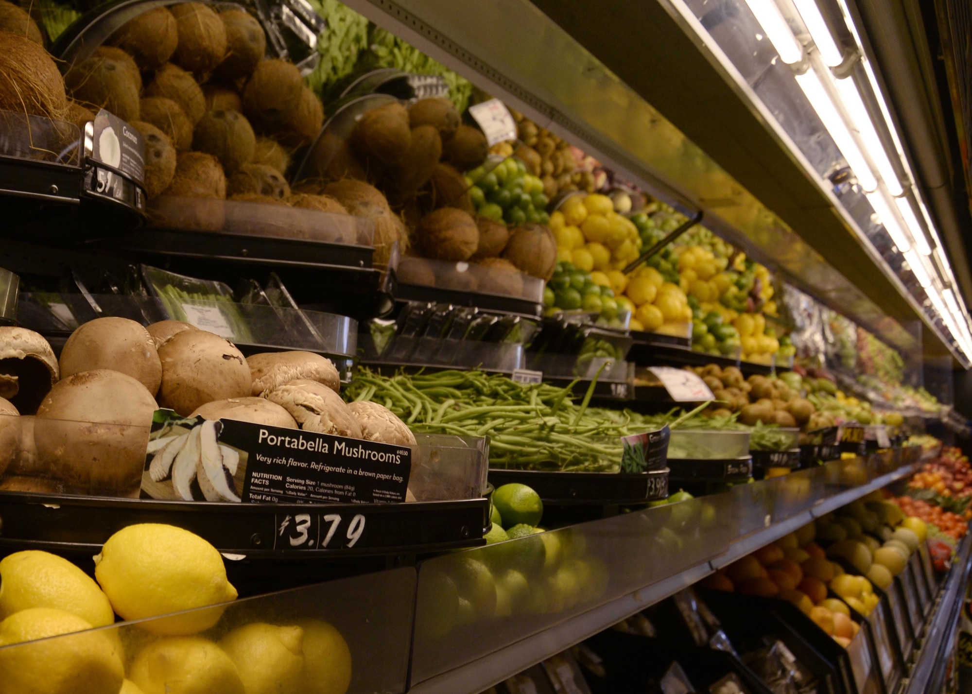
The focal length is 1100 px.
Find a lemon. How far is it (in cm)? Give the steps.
Pixel: (163, 577)
Edges: (101, 553), (234, 598)
Span in the image = √((234 - 101)² + (598 - 553)²) = 140 px
True span ≈ 9.0 cm
Distance from the camera = focal length · true span / span in the image = 1100 · 9.0 / 140 = 70.7 cm
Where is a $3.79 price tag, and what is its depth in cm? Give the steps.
Pixel: (319, 530)
Edges: (274, 533), (363, 529)
Span in the image = √((363 - 274)² + (533 - 529)²) = 89 px
True span ≈ 6.2 cm
Distance from the camera = focal length · true span / span in the image = 1100 · 6.2 / 89 = 76.6 cm
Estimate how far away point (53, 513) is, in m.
0.715
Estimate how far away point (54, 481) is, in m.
0.731
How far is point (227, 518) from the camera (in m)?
0.742
